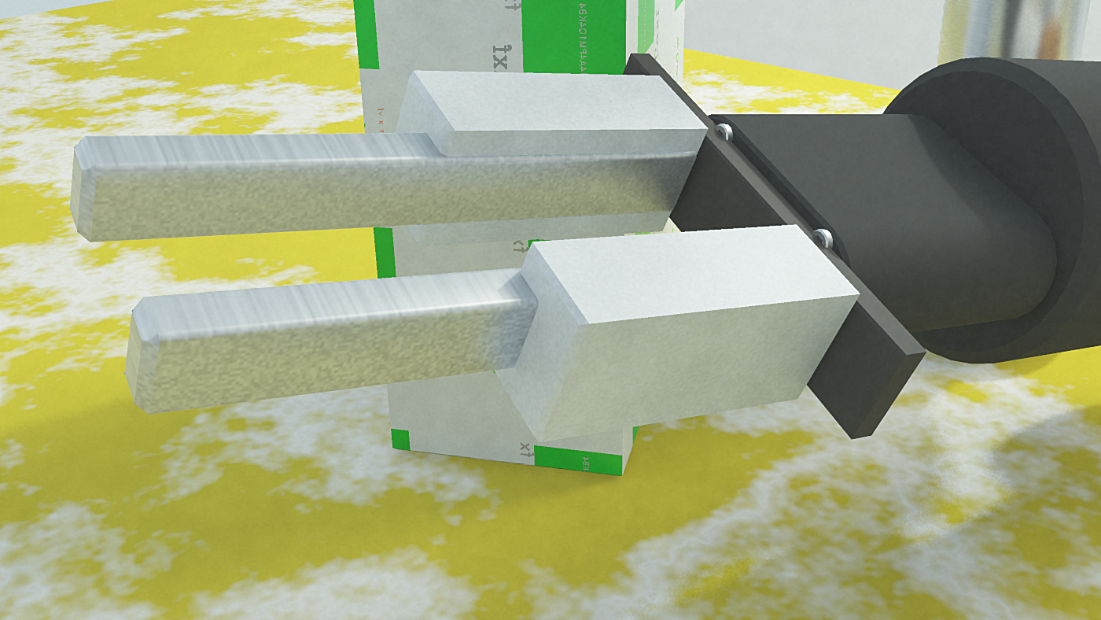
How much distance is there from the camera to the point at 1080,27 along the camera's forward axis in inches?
14.61

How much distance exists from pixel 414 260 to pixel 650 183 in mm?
100

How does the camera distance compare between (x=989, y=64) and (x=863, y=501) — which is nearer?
(x=989, y=64)

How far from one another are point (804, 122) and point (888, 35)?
2842mm

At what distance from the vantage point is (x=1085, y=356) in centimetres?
39.1

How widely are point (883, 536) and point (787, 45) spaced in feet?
9.66

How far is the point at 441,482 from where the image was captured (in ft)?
1.09

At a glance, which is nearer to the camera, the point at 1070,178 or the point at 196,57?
the point at 1070,178

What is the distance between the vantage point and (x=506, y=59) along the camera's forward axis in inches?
11.39

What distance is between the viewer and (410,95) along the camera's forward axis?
21.8cm

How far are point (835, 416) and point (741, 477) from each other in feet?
0.40

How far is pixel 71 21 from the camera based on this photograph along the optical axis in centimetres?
88.6

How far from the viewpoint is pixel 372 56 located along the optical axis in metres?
0.30

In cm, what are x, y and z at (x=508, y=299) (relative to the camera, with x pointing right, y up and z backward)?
(-0.6, 0.2, -18.4)

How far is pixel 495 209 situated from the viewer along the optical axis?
0.730 ft

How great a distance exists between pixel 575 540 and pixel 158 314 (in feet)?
0.56

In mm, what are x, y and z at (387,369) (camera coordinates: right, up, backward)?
(-24, -9, -180)

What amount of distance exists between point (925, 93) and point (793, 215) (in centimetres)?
7.1

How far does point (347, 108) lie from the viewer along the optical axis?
66.7 cm

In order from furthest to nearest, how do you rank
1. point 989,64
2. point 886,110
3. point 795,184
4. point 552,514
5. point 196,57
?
point 196,57 → point 552,514 → point 886,110 → point 989,64 → point 795,184

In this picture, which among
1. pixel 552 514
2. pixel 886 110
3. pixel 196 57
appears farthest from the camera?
pixel 196 57

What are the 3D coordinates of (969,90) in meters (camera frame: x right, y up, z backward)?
(0.092, 0.048, -0.264)

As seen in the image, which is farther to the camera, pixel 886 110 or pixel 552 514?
pixel 552 514
